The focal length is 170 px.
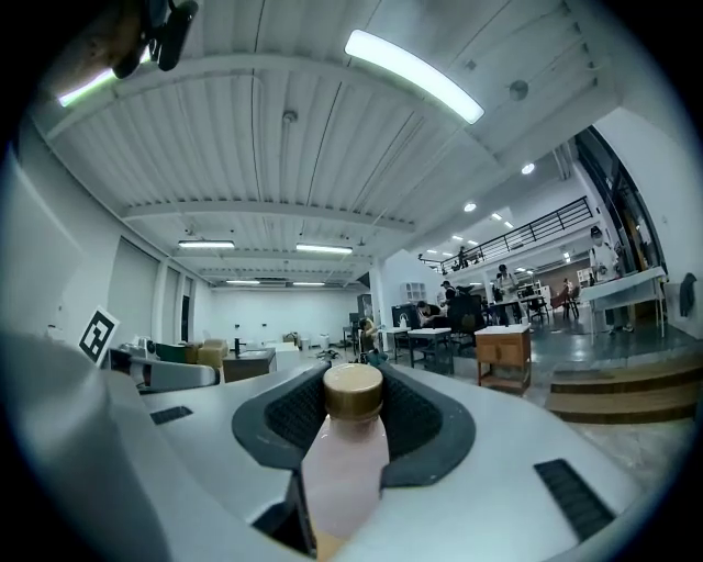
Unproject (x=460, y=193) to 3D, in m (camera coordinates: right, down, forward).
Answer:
(1.670, -1.386, 2.157)

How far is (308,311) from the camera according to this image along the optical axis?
226.52 inches

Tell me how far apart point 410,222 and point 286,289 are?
15.344 ft

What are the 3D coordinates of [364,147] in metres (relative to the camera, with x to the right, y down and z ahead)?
(0.109, -1.525, 1.574)

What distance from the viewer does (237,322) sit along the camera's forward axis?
16.561 feet

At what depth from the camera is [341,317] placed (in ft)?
19.540

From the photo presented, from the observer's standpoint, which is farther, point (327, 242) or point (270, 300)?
point (270, 300)

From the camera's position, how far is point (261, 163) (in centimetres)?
158.1

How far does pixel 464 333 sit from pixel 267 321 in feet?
18.899

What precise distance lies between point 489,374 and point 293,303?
5690 millimetres

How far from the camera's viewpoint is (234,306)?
511.7 centimetres

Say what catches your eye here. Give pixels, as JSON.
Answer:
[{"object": "small container", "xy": [343, 467]}]

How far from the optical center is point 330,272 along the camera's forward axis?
5578 millimetres

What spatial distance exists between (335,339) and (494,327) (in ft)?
16.232

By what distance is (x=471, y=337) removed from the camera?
2.641 meters

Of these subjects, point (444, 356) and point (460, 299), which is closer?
point (444, 356)

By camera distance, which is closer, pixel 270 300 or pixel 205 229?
pixel 205 229

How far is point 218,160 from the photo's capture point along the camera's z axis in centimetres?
136.8
